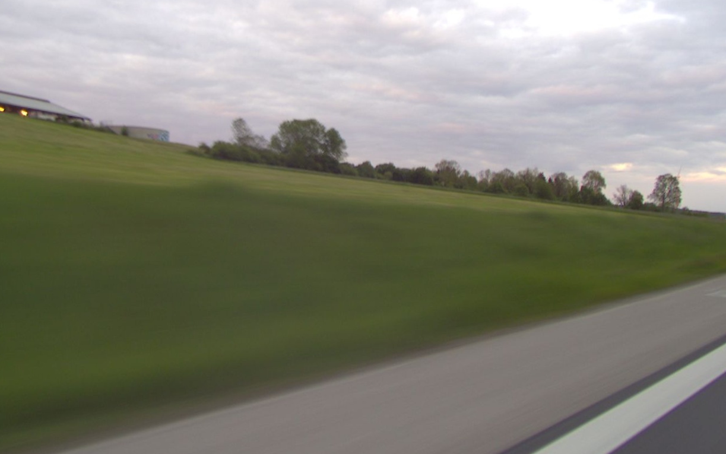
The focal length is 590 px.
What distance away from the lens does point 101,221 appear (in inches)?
362

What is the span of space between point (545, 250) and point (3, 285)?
12463 millimetres

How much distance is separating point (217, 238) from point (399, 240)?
16.2 ft

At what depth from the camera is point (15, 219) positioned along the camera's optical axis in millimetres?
8002

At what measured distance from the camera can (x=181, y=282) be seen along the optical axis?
25.5 ft

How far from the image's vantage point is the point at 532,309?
28.7 ft

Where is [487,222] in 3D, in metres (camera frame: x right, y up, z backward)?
(3.48, 0.14, -17.51)

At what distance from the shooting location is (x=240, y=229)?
1043 cm

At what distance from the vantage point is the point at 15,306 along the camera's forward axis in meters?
5.71

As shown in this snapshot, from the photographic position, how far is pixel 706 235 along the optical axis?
2660 centimetres

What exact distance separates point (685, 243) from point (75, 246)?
22.0m

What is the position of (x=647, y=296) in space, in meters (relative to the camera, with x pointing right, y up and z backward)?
(5.01, -1.18, -11.40)

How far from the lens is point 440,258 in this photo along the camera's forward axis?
40.6 feet

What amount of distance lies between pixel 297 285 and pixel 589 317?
4171mm

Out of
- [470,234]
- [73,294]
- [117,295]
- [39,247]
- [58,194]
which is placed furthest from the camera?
[470,234]

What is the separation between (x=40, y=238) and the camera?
7.84 m

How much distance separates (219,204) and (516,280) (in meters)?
5.69

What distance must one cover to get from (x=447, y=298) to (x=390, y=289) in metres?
1.22

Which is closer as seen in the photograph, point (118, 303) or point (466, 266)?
point (118, 303)

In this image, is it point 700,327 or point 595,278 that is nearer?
point 700,327

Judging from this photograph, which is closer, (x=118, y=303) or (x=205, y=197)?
(x=118, y=303)

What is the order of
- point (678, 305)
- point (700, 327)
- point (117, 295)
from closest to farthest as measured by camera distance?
point (117, 295) → point (700, 327) → point (678, 305)

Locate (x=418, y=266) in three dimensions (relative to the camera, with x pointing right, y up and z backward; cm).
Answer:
(97, -69, -1103)
